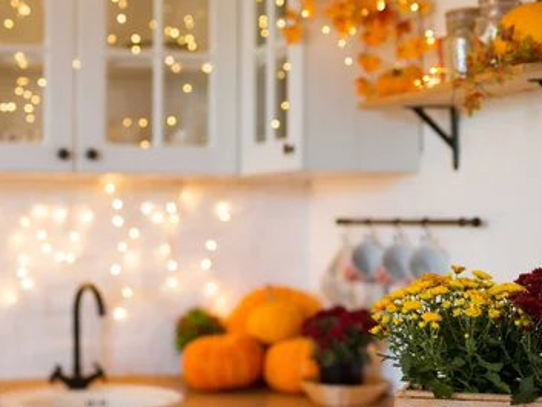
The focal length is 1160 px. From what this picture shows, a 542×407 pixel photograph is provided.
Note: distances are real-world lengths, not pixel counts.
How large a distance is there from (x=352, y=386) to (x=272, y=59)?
2.92 feet

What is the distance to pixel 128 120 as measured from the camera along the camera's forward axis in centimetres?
320

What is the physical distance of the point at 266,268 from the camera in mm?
3643

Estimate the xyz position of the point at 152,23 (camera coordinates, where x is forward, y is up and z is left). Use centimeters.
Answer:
(323, 51, 33)

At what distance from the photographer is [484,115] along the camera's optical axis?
8.93 ft

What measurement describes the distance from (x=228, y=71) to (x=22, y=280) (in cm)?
87

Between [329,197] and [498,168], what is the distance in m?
0.96

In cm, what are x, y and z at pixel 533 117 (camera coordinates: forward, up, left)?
(250, 18, -56)

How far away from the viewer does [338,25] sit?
2.90 m

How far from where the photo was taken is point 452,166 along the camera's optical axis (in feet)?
9.42

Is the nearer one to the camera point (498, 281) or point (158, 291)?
point (498, 281)

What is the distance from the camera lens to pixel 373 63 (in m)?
2.96

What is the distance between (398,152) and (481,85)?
705 mm

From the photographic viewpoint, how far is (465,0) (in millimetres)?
2782

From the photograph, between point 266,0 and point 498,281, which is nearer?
point 498,281

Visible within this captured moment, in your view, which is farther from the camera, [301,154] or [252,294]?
[252,294]

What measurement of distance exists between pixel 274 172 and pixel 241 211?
58 centimetres

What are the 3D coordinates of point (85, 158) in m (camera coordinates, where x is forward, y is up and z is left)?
(3.13, 0.12, 0.51)

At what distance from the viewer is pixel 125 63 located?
10.5 ft

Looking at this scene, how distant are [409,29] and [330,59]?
0.69 ft

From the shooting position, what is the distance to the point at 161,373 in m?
3.55
